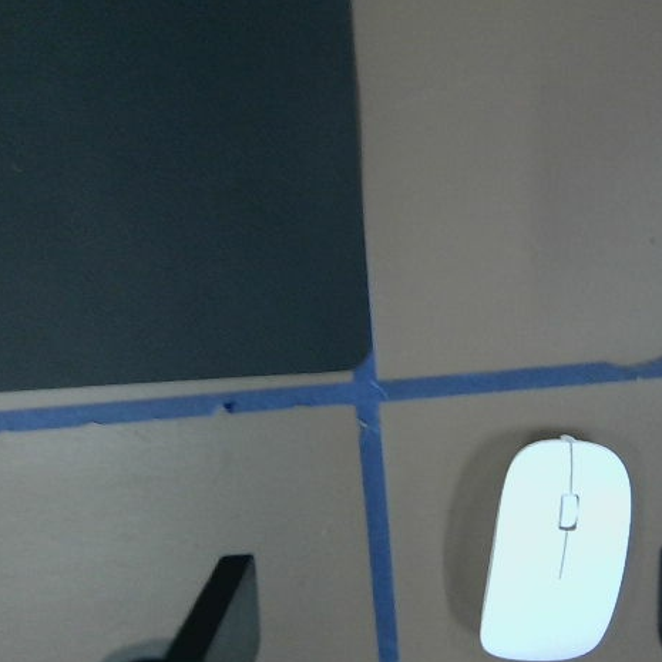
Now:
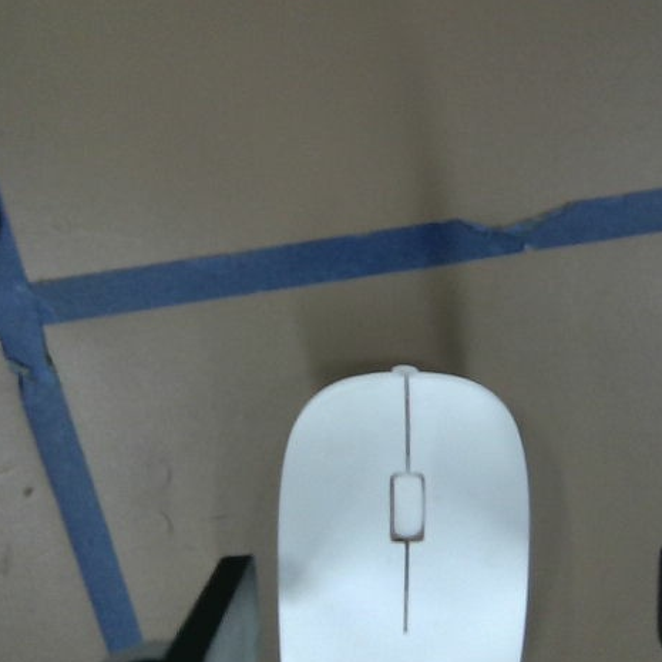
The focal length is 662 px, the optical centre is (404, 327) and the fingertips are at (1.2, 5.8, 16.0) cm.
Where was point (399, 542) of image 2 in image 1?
[562, 529]
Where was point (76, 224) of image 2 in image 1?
[406, 353]
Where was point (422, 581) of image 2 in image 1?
[572, 551]
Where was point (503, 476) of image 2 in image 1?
[618, 498]
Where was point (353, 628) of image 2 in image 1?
[531, 574]
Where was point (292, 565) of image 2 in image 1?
[502, 538]
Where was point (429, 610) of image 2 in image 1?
[573, 567]
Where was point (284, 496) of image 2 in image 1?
[502, 501]
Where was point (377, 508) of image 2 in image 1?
[553, 511]
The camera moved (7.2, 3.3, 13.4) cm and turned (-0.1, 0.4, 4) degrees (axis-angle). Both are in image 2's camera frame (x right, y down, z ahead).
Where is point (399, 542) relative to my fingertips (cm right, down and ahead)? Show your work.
In image 1: (562, 529)
Lens distortion: small
Corrected for the turn = (562, 529) rotated by (0.1, -0.4, -4) degrees = (571, 516)
Shift in x = 571 - 399 = 172 px
Pixels from centre = 571 - 404 = 167 px
Depth = (focal length × move right - pixels from centre × move ahead) / shift = (662 × 7.2 - 167 × 13.4) / 172 = (4766.4 - 2237.8) / 172 = 2528.6 / 172 = 14.7 cm
Right of the camera = (x - centre x) × depth / focal length = (399 - 404) × 14.7 / 662 = -0.1 cm
Down from the camera = (y - centre y) × depth / focal length = (542 - 327) × 14.7 / 662 = 4.8 cm
From the fingertips = (right, down, depth) - fingertips = (-0.1, 4.8, 14.7) - (1.2, 5.8, 16.0) = (-1.3, -1.0, -1.3) cm
Between the fingers? maybe
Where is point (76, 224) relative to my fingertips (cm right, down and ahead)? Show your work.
In image 1: (406, 353)
Lens distortion: small
Corrected for the turn = (406, 353) rotated by (0.1, -0.4, -4) degrees = (403, 352)
Shift in x = 403 - 76 = 327 px
Pixels from centre = 403 - 404 = -1 px
Depth = (focal length × move right - pixels from centre × move ahead) / shift = (662 × 7.2 - (-1) × 13.4) / 327 = (4766.4 - (-13.4)) / 327 = 4779.8 / 327 = 14.6 cm
Right of the camera = (x - centre x) × depth / focal length = (76 - 404) × 14.6 / 662 = -7.2 cm
Down from the camera = (y - centre y) × depth / focal length = (224 - 327) × 14.6 / 662 = -2.3 cm
From the fingertips = (right, down, depth) - fingertips = (-7.2, -2.3, 14.6) - (1.2, 5.8, 16.0) = (-8.4, -8.1, -1.4) cm
Between the fingers? no
